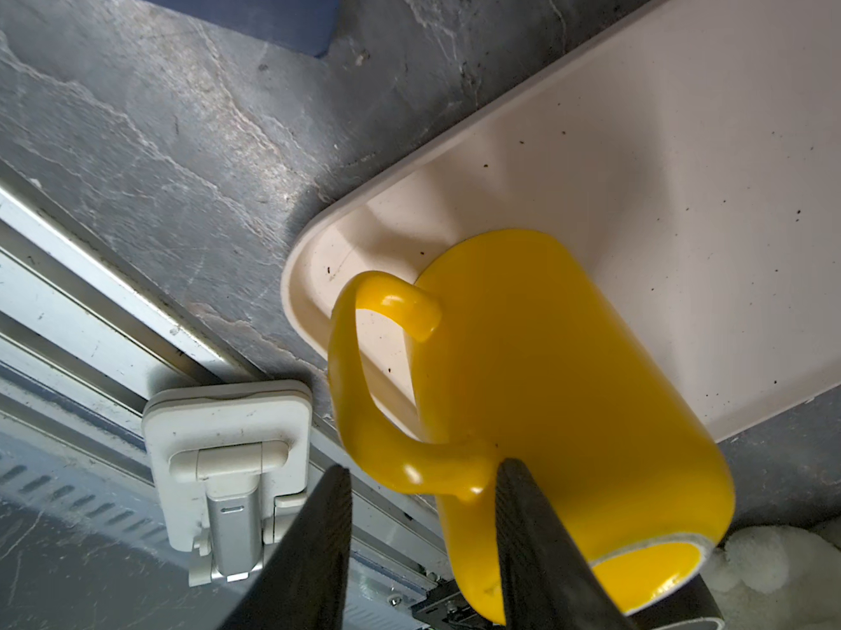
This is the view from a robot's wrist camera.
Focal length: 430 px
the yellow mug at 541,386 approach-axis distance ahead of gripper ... 2.5 cm.
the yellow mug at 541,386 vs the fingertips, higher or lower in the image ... Higher.
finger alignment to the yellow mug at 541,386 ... Right: 3.1 cm, up: 0.6 cm.
